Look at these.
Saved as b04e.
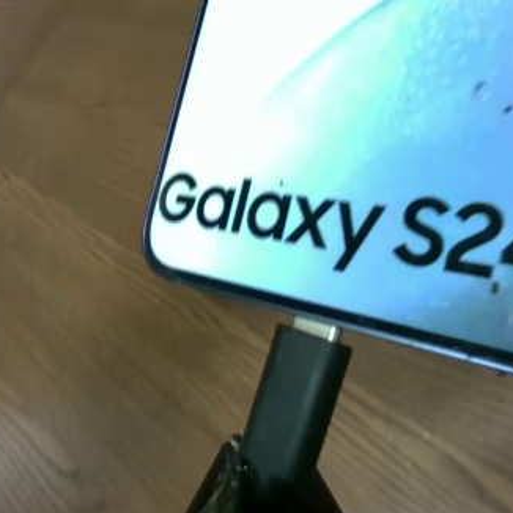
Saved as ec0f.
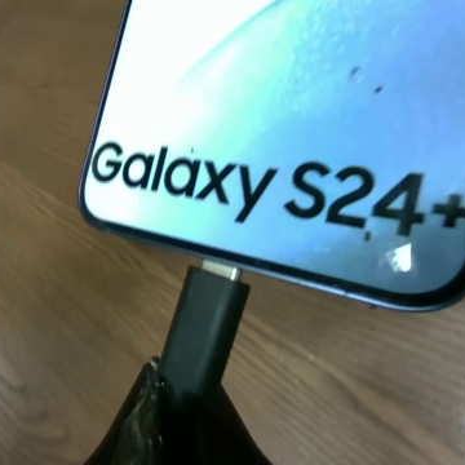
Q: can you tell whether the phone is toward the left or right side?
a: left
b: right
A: b
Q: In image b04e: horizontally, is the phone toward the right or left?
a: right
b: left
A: a
